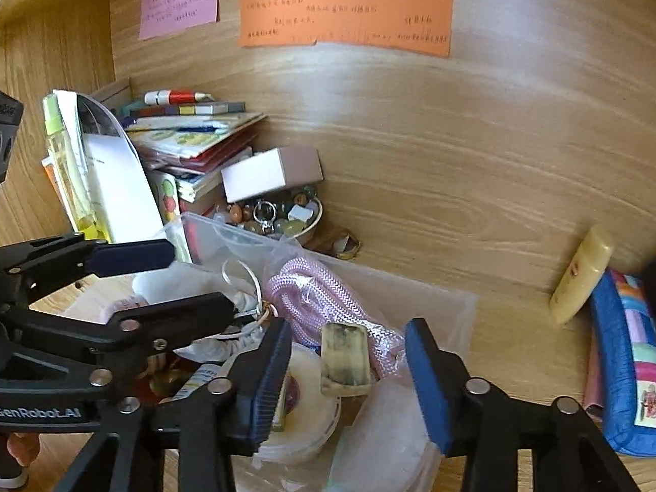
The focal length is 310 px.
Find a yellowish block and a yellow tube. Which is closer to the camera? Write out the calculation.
Yellowish block: pixel (345, 356), depth ≈ 15.0 cm
Yellow tube: pixel (581, 280), depth ≈ 22.7 cm
Compare the depths: 15.0 < 22.7
Closer to the camera: yellowish block
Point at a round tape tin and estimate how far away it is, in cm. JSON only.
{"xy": [310, 399], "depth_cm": 14.5}
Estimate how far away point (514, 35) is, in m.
0.182
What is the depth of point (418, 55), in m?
0.223
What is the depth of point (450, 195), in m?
0.289
